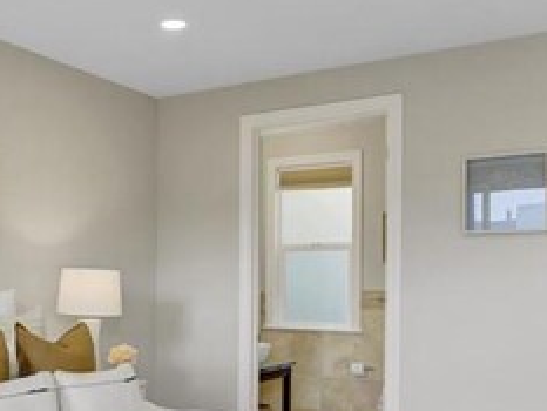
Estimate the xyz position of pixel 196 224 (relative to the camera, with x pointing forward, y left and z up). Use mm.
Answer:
(5567, 549, -133)

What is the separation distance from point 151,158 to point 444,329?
7.59ft

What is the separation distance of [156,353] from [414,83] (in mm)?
2450

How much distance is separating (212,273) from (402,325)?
134 cm

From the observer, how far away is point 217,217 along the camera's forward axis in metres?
5.50

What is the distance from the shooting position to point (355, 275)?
7.07 meters

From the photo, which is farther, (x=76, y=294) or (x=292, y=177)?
(x=292, y=177)

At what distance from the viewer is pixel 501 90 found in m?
4.79

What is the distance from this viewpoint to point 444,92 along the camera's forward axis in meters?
4.92

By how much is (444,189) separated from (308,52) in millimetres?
1107

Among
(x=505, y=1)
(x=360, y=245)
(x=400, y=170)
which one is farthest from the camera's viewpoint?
(x=360, y=245)

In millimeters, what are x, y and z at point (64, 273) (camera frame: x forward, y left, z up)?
(4406, 1192, -383)

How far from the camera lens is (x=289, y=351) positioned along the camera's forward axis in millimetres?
7173

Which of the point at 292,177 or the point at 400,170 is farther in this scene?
the point at 292,177

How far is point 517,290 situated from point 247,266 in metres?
1.64

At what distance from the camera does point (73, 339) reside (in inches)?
133

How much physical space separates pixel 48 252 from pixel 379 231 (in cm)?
327

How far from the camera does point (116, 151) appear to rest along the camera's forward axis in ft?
17.3

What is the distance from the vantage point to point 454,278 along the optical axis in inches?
188

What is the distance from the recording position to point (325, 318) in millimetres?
7160

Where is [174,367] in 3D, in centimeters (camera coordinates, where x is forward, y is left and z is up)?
(550, 69, -114)

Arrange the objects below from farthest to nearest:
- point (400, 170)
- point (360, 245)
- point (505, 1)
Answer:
point (360, 245) → point (400, 170) → point (505, 1)
